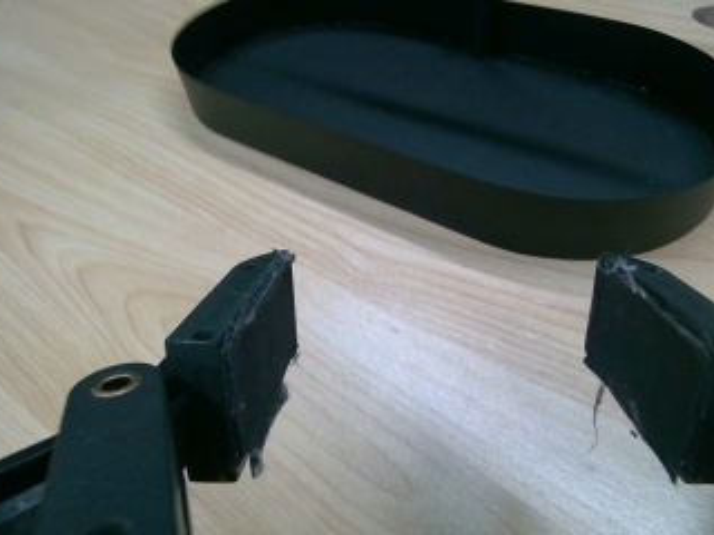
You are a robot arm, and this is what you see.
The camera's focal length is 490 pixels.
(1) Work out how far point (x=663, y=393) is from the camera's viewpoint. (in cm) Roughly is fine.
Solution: 7 centimeters.
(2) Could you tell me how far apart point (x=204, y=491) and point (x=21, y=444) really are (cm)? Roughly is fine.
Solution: 6 centimeters.
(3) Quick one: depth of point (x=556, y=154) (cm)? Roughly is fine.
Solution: 22 centimeters.
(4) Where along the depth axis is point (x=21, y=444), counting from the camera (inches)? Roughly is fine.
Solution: 6 inches.
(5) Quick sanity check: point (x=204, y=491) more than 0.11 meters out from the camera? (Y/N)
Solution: Y.
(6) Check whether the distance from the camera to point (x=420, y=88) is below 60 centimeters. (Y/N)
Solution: Y.
